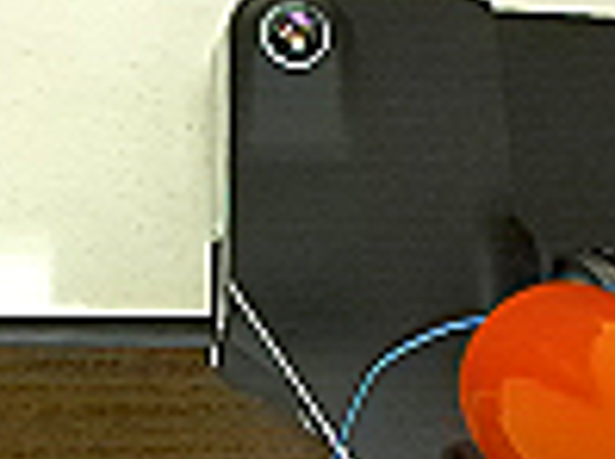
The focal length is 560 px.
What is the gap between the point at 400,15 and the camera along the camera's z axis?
0.461m

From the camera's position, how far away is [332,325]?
40.2cm

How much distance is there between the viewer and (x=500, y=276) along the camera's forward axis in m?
0.411

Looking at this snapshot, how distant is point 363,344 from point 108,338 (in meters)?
0.392

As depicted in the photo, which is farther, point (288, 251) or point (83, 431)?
point (83, 431)

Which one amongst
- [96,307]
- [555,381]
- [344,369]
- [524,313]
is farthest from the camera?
[96,307]

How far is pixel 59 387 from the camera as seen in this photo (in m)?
0.711

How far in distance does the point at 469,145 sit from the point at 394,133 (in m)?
0.061

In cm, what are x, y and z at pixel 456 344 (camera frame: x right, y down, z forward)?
(10.7, 8.3, 39.5)

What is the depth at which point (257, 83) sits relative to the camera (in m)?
0.444

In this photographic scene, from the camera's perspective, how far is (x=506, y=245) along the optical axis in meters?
0.415

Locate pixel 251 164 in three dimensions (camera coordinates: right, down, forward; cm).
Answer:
(-4.0, -4.9, 43.2)

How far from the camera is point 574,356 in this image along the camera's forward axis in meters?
0.163

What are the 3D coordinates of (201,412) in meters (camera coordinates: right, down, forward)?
(-0.126, 0.225, 0.718)

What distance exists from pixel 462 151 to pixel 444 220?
60 millimetres

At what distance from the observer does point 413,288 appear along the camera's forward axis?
0.408m

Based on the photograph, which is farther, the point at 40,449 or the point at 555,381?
the point at 40,449

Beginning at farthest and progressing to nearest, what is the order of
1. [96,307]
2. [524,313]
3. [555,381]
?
[96,307]
[524,313]
[555,381]

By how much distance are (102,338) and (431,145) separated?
45.3cm

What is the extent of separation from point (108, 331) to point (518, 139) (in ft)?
1.642

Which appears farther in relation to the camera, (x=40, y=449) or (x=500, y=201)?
(x=40, y=449)

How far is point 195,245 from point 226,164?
237 millimetres

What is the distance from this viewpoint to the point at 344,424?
0.382m
